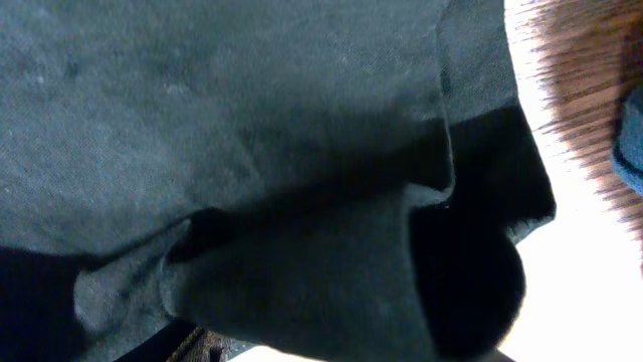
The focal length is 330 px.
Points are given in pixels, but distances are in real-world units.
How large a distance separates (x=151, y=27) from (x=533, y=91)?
0.295 ft

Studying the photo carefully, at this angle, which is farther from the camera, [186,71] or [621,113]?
[621,113]

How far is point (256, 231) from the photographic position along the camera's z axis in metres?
0.09

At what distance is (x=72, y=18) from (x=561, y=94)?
0.11 m

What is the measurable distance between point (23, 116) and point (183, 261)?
4.8cm

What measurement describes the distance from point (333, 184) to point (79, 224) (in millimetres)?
66

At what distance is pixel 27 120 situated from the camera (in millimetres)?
70

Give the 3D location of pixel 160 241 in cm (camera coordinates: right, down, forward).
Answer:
(-4.3, 1.7, 8.8)

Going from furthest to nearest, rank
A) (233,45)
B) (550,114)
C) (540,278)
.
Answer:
(540,278) > (550,114) > (233,45)

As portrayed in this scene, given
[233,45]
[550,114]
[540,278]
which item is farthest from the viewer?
[540,278]

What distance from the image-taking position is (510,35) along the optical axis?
73 mm

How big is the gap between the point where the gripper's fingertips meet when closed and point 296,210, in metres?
0.03

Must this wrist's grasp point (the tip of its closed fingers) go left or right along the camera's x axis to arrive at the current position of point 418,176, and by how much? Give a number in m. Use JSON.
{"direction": "right", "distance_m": 0.027}

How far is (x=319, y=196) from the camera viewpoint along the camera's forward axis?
8.9cm

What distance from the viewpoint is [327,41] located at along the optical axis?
0.07 metres

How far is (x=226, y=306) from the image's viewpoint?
0.254 feet

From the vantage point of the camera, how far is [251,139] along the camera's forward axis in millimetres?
79

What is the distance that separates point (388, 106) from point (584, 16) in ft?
0.16

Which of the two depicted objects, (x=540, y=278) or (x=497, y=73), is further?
(x=540, y=278)

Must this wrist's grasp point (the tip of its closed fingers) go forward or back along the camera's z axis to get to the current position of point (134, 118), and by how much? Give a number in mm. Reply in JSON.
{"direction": "back", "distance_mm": 23}

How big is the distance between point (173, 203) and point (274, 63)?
0.04m

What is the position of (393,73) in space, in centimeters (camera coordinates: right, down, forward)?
(1.7, -2.4, 7.4)

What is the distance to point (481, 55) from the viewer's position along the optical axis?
7.3 cm

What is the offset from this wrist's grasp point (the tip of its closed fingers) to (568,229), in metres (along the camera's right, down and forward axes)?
(0.089, -0.017, 0.020)

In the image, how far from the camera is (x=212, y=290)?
0.08 m

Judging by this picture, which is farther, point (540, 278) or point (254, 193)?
point (540, 278)

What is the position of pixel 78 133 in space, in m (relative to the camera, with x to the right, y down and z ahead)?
(-0.054, -0.010, 0.072)
